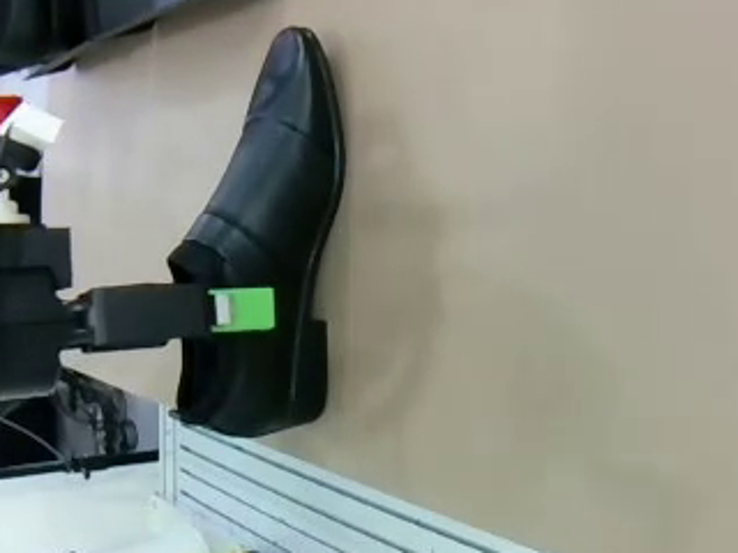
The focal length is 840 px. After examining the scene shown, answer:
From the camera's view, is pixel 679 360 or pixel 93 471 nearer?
pixel 679 360

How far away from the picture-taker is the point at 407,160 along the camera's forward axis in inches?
19.94

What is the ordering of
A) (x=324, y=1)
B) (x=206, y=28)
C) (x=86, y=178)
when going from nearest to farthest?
(x=324, y=1) → (x=206, y=28) → (x=86, y=178)

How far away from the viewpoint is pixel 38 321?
1.320 ft

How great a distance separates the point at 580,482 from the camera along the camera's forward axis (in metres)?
0.405

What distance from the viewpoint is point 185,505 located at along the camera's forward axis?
1034 mm

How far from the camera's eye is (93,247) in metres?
0.892

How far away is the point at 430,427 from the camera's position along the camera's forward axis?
0.491 meters

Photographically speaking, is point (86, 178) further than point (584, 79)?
Yes

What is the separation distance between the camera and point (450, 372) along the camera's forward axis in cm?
47.7

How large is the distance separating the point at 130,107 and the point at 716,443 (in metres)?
0.665

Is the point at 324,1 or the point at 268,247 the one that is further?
the point at 324,1

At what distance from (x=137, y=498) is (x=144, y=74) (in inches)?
28.45

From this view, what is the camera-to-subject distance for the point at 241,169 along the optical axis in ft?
1.763

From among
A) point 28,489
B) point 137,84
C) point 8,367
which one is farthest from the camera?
point 28,489

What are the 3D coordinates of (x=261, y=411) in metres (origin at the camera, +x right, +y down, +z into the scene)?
(-0.069, 0.085, 0.528)

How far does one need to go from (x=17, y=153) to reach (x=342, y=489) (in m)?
0.489

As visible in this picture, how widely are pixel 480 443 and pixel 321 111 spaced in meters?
0.232

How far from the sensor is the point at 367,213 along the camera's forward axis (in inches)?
21.03

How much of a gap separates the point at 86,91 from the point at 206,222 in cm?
48.5

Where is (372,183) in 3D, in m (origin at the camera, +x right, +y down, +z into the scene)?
(0.002, -0.060, 0.531)

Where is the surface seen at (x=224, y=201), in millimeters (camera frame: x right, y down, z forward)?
(-92, -49, 531)

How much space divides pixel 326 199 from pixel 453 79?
0.386ft
